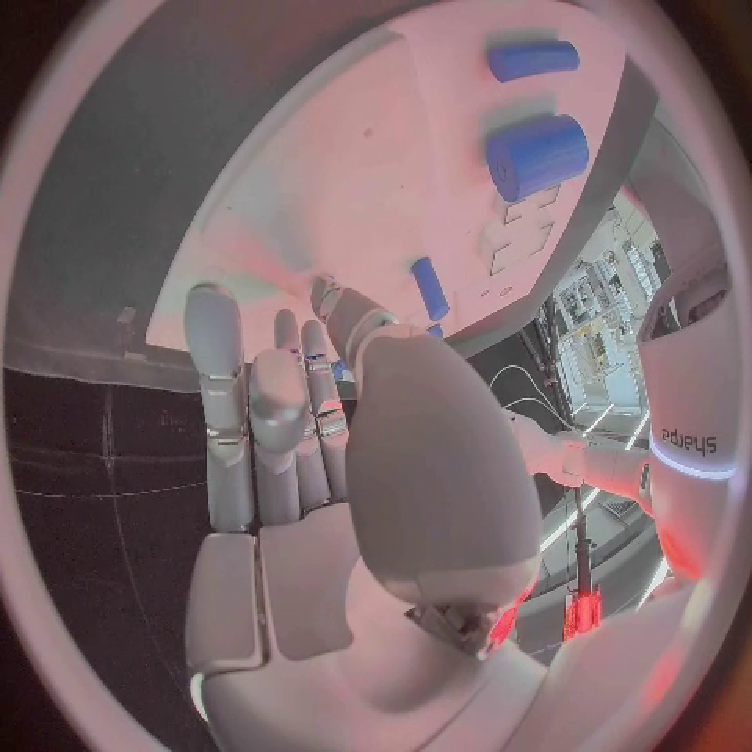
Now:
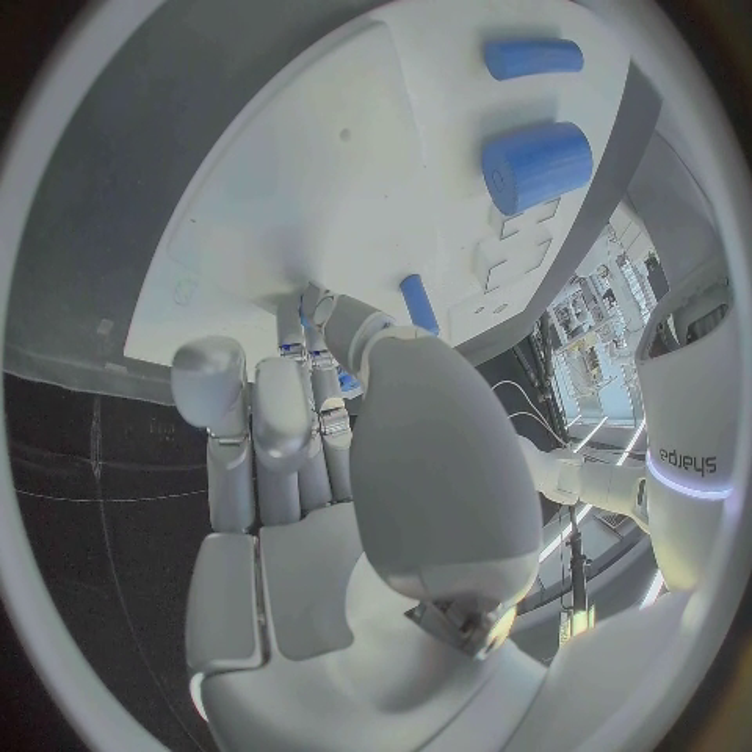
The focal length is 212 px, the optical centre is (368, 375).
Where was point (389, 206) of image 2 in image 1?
[402, 195]
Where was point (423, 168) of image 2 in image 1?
[433, 160]
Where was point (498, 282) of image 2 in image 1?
[503, 265]
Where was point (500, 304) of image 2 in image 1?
[505, 287]
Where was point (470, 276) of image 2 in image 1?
[476, 259]
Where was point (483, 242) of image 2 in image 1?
[488, 227]
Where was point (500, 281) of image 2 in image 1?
[505, 264]
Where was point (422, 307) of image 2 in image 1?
[432, 288]
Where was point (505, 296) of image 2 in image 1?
[510, 279]
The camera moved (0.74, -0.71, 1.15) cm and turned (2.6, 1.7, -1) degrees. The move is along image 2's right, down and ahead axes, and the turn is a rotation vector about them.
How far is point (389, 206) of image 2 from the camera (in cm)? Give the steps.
Match in image 1: (402, 195)
Lens distortion: too large to triangulate
Estimated depth ≈ 10.3 cm
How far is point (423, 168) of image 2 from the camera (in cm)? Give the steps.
Match in image 1: (433, 160)
Lens distortion: too large to triangulate
Estimated depth ≈ 8.6 cm
